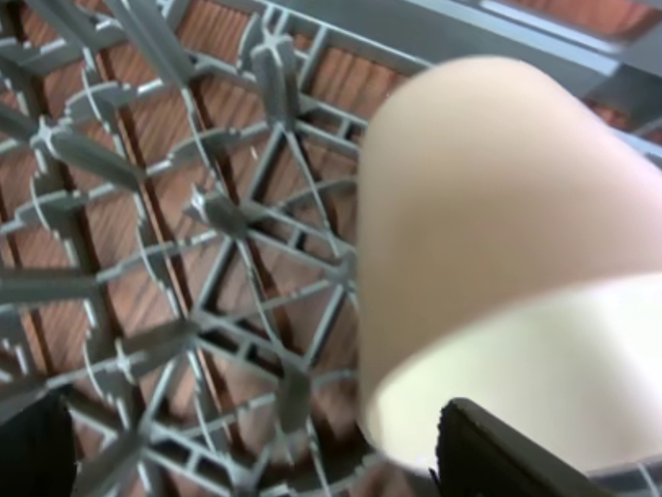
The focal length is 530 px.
How far does the camera sit from point [62, 357]?
Answer:
approximately 233 millimeters
Between the grey dish rack near [62, 185] and the white cup near [520, 234], what's closest to the camera?
Answer:
the white cup
depth from camera for point [548, 290]
Answer:
approximately 85 millimeters
Distance from camera: which is greater, point [347, 105] or point [590, 239]?
Answer:
point [347, 105]
Point [56, 335] — depth?
Answer:
approximately 234 millimeters
